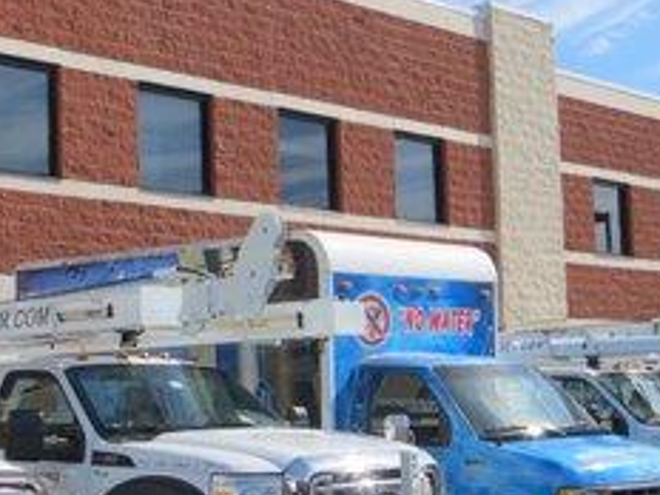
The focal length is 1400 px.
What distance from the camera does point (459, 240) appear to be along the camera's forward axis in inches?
1018

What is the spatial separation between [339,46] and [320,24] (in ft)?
1.86

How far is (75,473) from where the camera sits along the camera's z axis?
883cm

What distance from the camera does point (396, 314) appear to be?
12.5m

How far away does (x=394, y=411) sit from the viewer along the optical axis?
37.3 feet

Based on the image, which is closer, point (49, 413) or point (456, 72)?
point (49, 413)

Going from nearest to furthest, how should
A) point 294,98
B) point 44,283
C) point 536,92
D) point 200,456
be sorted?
point 200,456, point 44,283, point 294,98, point 536,92

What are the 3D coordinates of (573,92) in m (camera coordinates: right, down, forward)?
(5.01, -3.20, 29.91)

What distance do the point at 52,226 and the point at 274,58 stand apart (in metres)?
5.33

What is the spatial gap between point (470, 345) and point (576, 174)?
1686cm

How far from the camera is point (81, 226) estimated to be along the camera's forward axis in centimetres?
1958

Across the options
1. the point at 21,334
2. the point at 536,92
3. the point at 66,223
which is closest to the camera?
the point at 21,334

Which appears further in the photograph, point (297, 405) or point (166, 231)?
point (166, 231)

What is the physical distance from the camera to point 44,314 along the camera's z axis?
9.66m

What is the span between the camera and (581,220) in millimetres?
29542

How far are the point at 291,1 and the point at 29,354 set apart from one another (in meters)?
13.9

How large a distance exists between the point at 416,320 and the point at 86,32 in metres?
9.19

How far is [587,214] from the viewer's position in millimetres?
29689

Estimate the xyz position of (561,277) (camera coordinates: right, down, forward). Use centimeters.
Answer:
(450, 60, 2787)

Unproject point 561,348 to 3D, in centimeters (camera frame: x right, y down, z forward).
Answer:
(269, 119, 1662)

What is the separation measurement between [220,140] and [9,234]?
4229 mm

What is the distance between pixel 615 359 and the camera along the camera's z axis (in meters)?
16.7

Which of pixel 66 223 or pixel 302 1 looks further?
pixel 302 1
